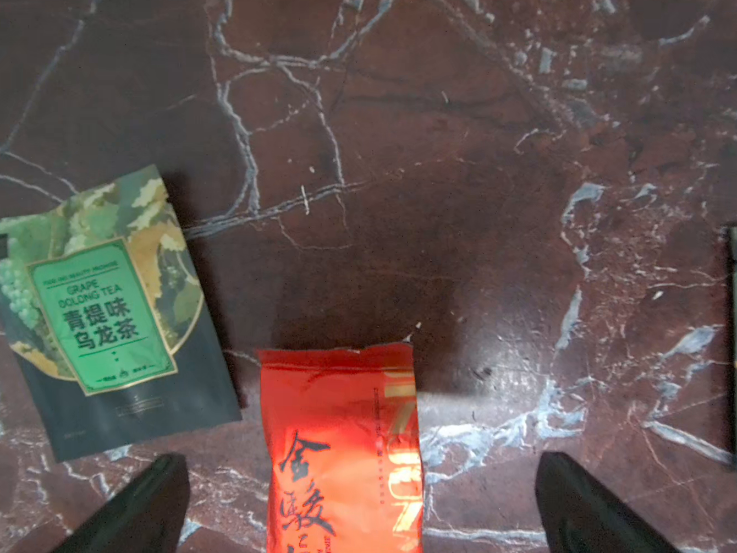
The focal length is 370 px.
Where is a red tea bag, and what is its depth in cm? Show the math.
Position in the image: (337, 399)
Endpoints: (271, 473), (421, 466)
Apparent size = √((421 - 271)² + (473 - 466)²) = 150 px
Physical size ≈ 5.0 cm
Depth = focal length · physical size / apparent size = 370 · 5.0 / 150 = 12.3 cm
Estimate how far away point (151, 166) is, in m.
0.123
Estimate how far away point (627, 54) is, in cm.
11.9
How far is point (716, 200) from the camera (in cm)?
12.4
